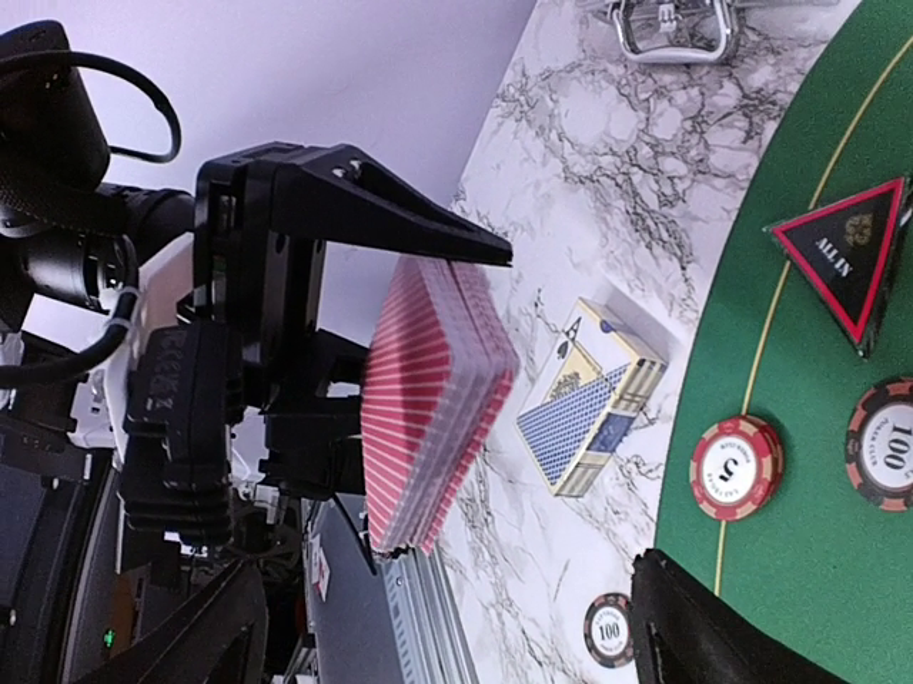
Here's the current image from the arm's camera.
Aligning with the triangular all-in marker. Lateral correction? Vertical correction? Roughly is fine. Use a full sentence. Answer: The alignment correction needed for the triangular all-in marker in the gripper's own frame is 6 inches right and 2 inches up.
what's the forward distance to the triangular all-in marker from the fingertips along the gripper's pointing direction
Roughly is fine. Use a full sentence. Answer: Only counting the approach direction, the triangular all-in marker is forward of the fingertip plane by 3 inches.
